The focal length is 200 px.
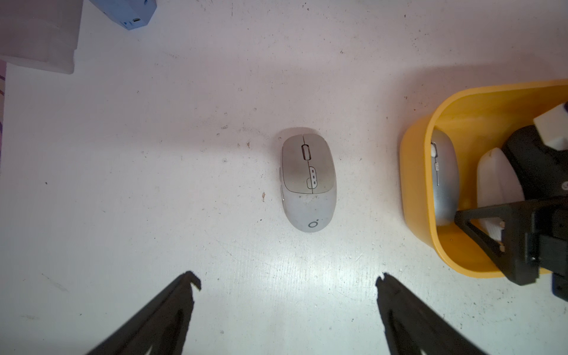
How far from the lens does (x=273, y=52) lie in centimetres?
24.6

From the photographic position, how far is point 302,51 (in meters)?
0.246

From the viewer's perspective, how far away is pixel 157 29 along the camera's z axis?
0.805 feet

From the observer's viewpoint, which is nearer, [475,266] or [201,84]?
[475,266]

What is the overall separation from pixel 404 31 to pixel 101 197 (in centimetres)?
42.5

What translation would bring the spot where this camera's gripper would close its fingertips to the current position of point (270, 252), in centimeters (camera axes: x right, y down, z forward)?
(-1.8, 4.1, 15.3)

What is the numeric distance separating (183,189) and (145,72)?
14.4 cm

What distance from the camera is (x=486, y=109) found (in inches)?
8.91

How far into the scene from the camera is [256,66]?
246mm

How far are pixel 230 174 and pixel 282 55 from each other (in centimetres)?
15.4

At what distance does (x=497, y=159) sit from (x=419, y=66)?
131mm

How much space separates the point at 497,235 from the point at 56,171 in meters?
0.506

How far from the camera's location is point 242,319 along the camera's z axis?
249mm

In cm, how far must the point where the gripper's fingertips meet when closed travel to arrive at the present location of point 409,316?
5.1

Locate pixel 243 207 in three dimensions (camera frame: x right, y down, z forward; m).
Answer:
(-0.051, 0.038, 0.248)

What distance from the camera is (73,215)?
9.74 inches

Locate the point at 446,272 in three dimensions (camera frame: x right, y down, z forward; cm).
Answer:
(20.5, 11.6, 25.1)

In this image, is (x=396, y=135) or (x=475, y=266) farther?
(x=396, y=135)

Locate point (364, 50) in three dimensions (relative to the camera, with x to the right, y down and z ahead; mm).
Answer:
(99, -144, 247)

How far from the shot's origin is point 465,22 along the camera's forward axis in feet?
0.806

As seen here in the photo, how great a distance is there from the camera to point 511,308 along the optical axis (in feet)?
0.826

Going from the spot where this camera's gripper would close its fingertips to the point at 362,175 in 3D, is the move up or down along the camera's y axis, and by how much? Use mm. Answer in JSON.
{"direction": "up", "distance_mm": 50}

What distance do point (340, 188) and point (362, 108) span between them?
9.8 cm

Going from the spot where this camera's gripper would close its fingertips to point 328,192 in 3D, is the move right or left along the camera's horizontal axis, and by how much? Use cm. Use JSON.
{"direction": "right", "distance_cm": 4.8}
